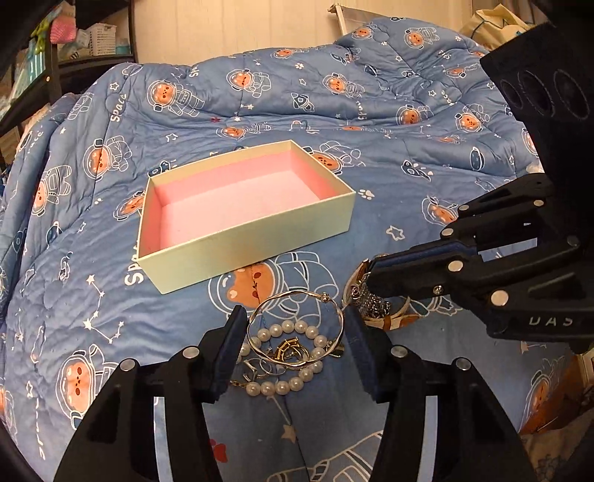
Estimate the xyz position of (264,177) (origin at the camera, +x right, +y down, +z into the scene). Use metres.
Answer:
(-0.044, -0.101, 0.305)

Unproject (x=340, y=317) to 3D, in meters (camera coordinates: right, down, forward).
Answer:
(0.033, 0.051, 0.165)

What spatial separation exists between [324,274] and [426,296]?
0.356ft

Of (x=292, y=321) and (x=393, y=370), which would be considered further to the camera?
(x=292, y=321)

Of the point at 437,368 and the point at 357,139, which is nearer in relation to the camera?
the point at 437,368

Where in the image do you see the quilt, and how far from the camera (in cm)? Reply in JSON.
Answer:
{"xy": [371, 119], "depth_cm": 49.1}

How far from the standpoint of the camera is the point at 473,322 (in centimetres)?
14.4

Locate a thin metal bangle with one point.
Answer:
(297, 297)

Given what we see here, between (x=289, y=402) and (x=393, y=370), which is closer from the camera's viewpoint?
(x=393, y=370)

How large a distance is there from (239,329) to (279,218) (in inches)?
3.94

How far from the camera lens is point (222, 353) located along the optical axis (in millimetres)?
79

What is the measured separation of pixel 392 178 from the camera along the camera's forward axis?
0.30 meters

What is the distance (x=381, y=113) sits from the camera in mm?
473

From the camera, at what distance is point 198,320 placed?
16.1 cm

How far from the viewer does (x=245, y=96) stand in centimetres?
42.2

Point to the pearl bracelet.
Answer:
(286, 386)

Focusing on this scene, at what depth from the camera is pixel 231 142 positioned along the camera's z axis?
401 mm

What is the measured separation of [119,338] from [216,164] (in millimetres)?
228

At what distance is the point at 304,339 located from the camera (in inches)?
6.03

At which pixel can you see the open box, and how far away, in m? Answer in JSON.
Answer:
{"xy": [260, 241], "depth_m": 0.189}

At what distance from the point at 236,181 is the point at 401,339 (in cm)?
26.9
